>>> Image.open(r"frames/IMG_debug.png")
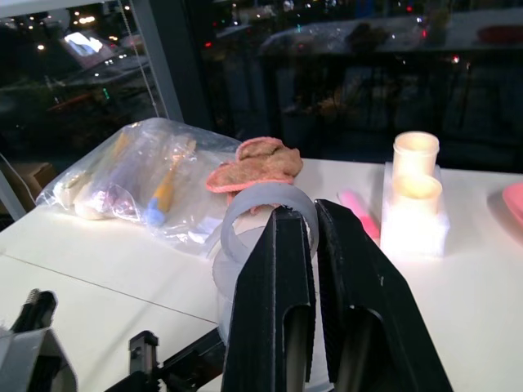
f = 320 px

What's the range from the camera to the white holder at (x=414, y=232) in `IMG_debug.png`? roughly 15.6 in
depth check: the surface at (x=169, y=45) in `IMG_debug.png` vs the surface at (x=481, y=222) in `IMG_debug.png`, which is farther the surface at (x=169, y=45) in `IMG_debug.png`
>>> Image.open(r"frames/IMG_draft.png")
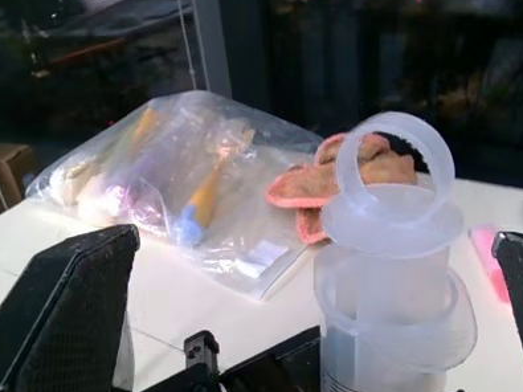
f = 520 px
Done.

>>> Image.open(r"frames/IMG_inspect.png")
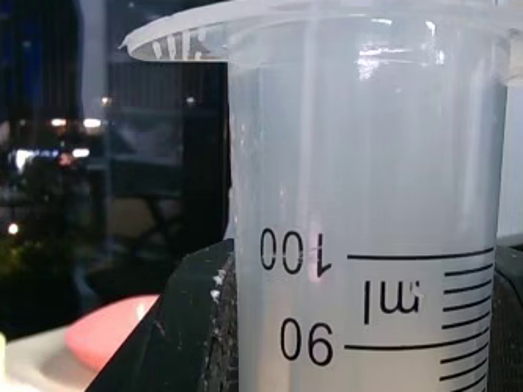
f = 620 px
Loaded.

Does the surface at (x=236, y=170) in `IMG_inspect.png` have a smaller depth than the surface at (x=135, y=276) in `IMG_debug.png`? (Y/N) Y
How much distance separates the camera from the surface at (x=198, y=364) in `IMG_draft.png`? roughly 7.4 in
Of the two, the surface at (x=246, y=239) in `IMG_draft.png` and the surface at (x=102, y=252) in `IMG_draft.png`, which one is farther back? the surface at (x=246, y=239) in `IMG_draft.png`
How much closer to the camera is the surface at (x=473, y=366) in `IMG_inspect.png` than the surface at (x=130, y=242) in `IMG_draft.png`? 0.9 in
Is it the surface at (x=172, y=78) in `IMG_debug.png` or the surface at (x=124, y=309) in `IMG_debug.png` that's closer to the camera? the surface at (x=124, y=309) in `IMG_debug.png`
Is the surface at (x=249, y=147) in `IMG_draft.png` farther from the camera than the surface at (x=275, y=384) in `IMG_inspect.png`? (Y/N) Y
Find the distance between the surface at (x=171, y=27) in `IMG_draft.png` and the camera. roughly 43.1 in
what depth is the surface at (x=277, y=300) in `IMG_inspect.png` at roughly 3.0 in
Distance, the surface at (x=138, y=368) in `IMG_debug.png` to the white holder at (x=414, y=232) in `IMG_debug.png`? roughly 13.6 in
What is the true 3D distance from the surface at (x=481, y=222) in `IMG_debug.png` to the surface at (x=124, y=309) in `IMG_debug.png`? roughly 19.4 in
